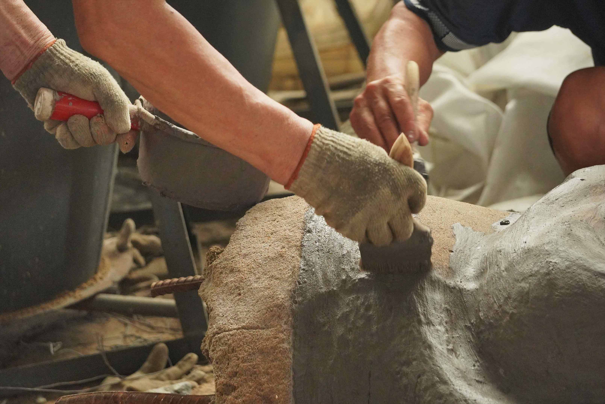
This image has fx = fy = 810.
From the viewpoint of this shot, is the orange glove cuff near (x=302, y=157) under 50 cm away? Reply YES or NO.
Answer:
NO
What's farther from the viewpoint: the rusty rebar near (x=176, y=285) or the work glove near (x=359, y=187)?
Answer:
The rusty rebar
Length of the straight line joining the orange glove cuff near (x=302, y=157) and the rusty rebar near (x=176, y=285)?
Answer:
30.1 cm
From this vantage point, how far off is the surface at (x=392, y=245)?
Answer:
99.4 cm
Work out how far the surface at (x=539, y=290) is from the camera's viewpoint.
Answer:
93.4 cm
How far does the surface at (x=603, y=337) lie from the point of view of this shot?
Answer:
90.5 cm
